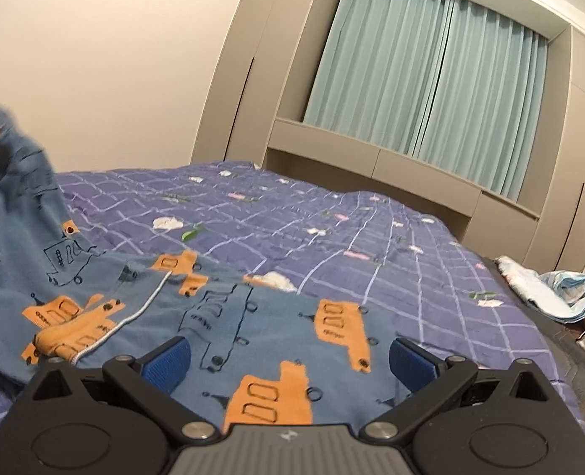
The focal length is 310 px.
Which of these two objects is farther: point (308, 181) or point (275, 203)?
point (308, 181)

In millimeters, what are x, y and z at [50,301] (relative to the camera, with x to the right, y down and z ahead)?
(-177, 42, 173)

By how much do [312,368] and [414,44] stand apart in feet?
8.457

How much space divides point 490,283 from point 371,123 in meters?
1.941

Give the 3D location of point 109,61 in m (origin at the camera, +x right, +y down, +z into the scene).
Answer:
(-0.894, -0.897, 1.168)

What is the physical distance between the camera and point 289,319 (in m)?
0.227

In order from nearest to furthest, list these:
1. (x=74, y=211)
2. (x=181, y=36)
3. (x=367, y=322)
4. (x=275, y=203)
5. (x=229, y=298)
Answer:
(x=229, y=298), (x=367, y=322), (x=74, y=211), (x=275, y=203), (x=181, y=36)

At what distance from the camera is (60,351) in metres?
0.112

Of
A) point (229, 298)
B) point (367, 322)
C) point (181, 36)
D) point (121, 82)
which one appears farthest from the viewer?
point (181, 36)

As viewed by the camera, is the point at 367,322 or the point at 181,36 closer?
the point at 367,322

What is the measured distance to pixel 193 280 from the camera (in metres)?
0.233

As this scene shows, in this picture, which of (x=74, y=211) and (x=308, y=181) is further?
(x=308, y=181)

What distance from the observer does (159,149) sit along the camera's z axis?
1.787m

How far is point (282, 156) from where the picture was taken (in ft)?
6.913

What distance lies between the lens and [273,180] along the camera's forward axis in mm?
1205

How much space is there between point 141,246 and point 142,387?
0.296 m

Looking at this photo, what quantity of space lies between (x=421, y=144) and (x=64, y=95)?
2246mm

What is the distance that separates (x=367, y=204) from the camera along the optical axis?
115.7 cm

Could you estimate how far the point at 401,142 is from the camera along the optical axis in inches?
84.77

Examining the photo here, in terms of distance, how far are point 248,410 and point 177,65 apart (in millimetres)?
2008

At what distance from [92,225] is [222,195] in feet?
1.188

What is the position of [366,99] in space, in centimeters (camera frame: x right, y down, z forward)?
(56.0, -106.5, 217.5)

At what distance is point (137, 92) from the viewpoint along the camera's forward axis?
143.6cm
